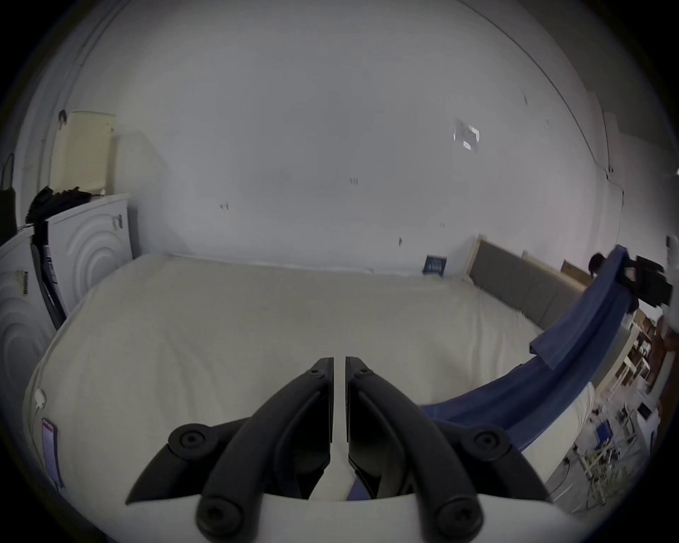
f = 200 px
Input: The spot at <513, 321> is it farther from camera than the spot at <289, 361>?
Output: yes
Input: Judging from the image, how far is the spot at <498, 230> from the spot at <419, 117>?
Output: 105.9 cm
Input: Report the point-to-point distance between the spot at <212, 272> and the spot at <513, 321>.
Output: 138.9 cm
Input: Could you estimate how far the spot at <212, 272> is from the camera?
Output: 73.0 cm
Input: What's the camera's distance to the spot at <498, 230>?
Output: 125.6 cm
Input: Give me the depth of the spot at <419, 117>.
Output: 85.3 cm
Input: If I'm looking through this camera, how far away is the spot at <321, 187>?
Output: 93.9 cm
